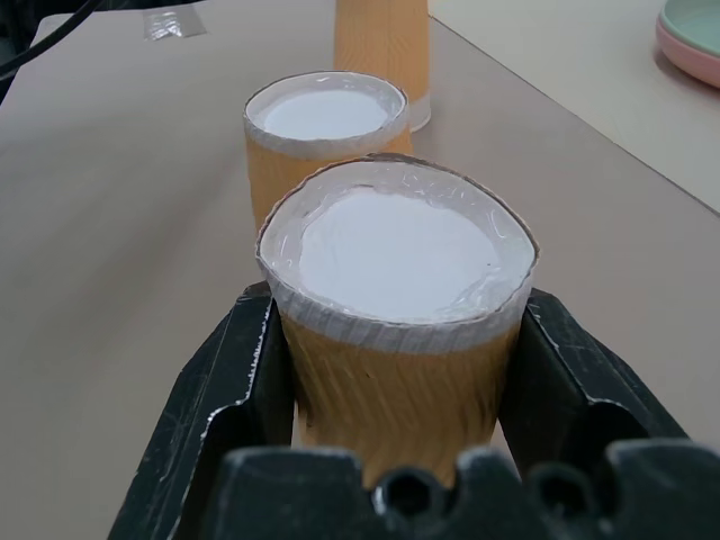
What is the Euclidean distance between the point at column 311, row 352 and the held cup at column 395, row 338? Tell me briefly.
Straight line: 1.5 centimeters.

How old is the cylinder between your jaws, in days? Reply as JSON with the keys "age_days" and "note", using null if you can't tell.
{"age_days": null, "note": "The age can't be told from the photo."}

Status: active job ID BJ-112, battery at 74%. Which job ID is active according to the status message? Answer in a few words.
Job BJ-112

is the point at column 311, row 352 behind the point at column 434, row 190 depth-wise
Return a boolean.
false

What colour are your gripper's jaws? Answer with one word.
Black

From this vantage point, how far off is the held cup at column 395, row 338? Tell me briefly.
The depth is 6.4 centimeters.

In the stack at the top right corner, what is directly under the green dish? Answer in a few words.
A pink dish

